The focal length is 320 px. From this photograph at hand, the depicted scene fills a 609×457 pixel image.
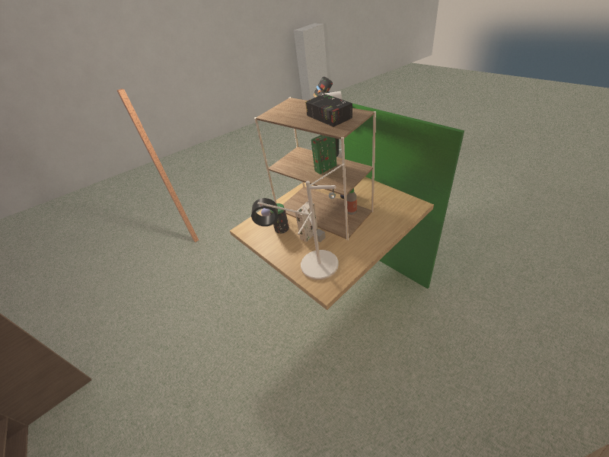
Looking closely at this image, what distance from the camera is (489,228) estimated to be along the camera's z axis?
2.436m

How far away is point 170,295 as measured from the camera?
7.699ft

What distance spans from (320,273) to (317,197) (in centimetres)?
51.4

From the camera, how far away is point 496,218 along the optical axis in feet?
8.194

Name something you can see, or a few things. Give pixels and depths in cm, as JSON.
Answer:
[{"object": "jar", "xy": [282, 221], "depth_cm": 145.6}, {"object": "box", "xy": [323, 153], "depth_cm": 133.5}]

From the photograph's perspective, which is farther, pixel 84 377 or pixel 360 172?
pixel 84 377

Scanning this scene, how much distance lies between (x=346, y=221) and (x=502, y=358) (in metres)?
1.223

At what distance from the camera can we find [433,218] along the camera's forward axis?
5.714ft

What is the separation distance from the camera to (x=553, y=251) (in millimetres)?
2200

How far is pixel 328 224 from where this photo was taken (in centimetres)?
150.6

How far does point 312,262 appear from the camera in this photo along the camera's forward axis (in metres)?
1.335

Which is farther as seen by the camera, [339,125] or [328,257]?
[328,257]

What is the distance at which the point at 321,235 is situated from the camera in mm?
1421

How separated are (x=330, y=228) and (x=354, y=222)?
11.9 cm

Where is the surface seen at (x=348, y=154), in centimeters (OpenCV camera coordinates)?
(27.0, -45.4, 195.9)

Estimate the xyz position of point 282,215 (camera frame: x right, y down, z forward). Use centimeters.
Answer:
(-9.8, -6.0, 143.9)

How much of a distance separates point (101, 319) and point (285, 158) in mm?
1838

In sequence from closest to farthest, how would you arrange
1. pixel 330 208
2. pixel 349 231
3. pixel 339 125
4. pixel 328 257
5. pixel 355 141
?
1. pixel 339 125
2. pixel 328 257
3. pixel 349 231
4. pixel 330 208
5. pixel 355 141
